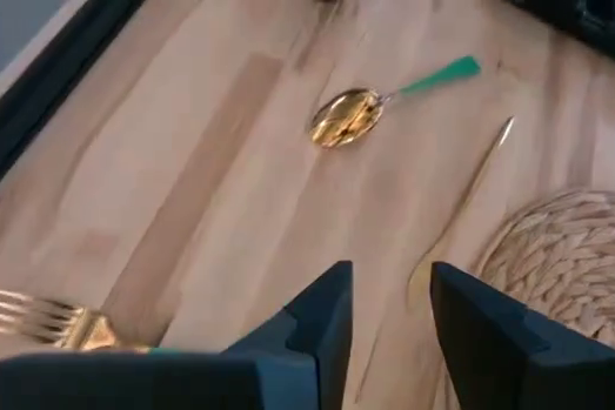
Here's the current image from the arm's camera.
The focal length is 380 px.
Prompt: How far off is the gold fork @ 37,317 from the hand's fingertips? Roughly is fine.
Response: 25 centimeters

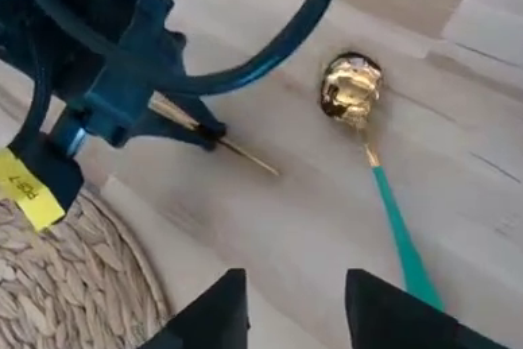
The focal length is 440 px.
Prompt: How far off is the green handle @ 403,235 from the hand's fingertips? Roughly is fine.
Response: 16 centimeters

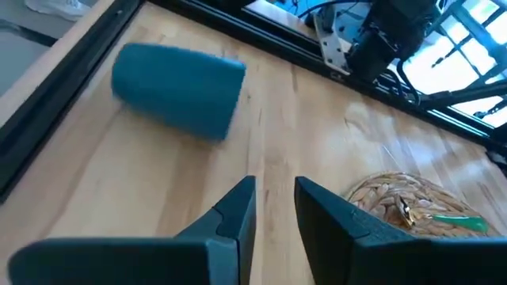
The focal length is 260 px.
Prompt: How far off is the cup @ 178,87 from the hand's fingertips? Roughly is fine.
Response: 14 centimeters

